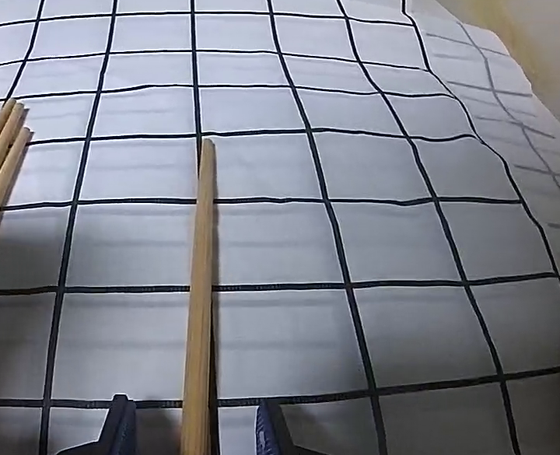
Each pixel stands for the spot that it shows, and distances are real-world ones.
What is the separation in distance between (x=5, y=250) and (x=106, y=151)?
60mm

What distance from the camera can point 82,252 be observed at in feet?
0.494

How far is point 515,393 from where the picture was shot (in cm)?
13.8

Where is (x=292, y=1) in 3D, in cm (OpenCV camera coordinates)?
(1.3, -14.5, 28.3)

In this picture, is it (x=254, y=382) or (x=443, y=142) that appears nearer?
(x=254, y=382)

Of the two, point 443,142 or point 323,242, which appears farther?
point 443,142

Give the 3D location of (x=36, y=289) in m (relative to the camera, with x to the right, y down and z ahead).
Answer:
(-0.077, 0.018, 0.138)

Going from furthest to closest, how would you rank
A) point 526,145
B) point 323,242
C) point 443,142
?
point 526,145
point 443,142
point 323,242

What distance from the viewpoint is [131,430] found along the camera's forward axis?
101mm

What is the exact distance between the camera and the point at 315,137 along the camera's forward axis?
20.6 cm

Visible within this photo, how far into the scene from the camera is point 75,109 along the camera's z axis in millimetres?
204

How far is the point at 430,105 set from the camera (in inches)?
9.43

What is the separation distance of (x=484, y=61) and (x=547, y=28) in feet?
0.201

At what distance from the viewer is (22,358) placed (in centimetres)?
12.1

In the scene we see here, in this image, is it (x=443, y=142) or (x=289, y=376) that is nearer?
(x=289, y=376)

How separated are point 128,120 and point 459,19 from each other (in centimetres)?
31.5

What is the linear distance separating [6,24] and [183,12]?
109 millimetres

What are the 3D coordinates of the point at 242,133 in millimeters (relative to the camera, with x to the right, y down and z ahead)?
(-15, -40, 203)

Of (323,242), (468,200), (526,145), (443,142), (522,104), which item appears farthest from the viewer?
(522,104)

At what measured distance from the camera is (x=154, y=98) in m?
0.214

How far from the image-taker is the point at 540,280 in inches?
6.71
